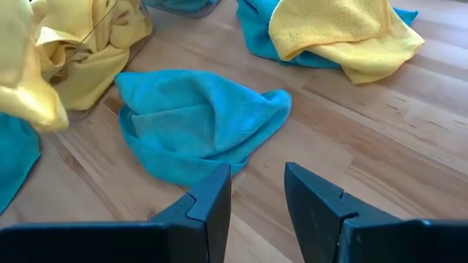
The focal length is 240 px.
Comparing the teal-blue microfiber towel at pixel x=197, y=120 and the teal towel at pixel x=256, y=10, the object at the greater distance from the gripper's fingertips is the teal towel.
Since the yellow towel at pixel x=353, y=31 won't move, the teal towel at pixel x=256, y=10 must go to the right in the image to meet it.
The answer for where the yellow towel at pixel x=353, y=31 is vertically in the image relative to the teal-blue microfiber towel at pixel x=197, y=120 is up.
